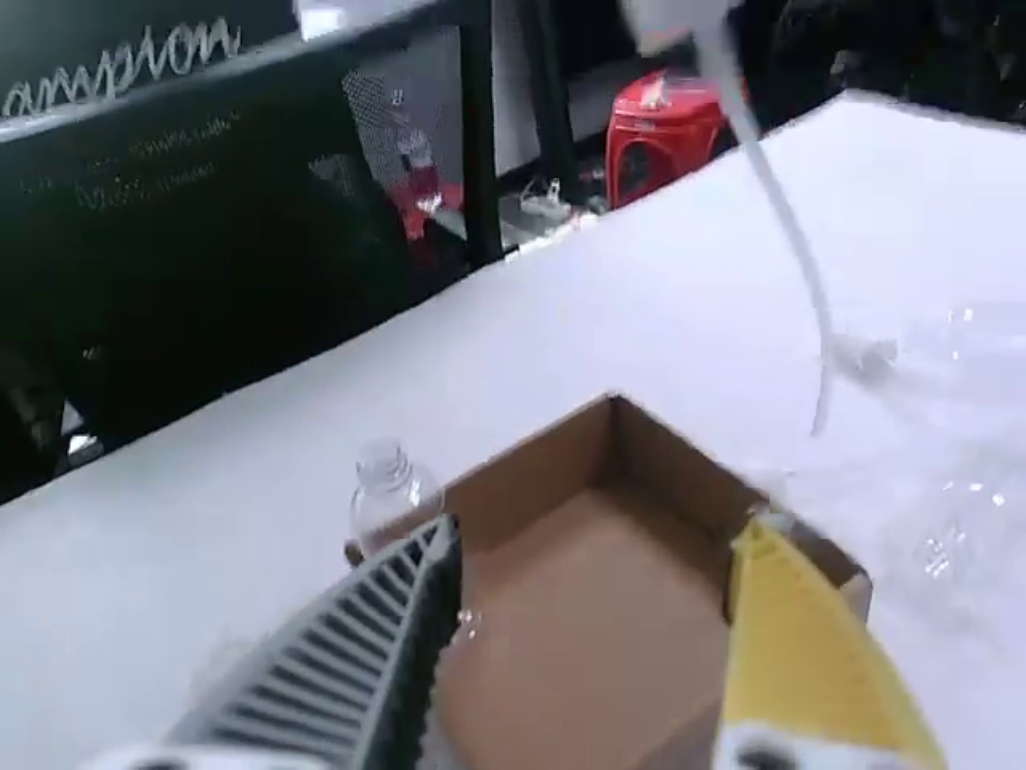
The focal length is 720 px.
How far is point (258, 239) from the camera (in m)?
0.68
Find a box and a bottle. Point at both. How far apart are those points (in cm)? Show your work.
Box: pixel (600, 528), depth ~ 37.9 cm
Bottle: pixel (396, 488), depth ~ 28.8 cm
Difference in the image plane ~ 9.8 cm
Depth difference = 37.9 - 28.8 = 9.1 cm
Total distance = sqrt(difference in the image plane**2 + depth difference**2) = sqrt(9.8**2 + 9.1**2) = 13.4 cm
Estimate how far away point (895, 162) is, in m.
0.63
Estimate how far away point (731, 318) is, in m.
0.50
